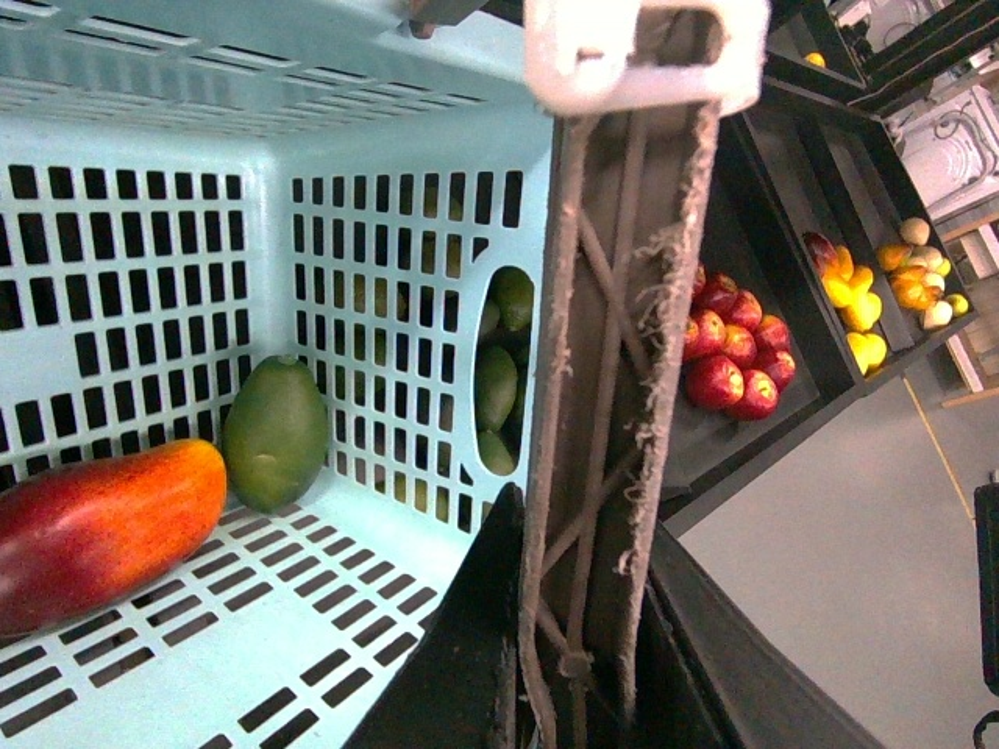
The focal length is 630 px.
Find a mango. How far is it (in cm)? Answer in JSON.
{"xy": [94, 525], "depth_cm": 25.9}
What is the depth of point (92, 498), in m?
0.262
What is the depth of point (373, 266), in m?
0.312
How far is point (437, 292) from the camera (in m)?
0.292
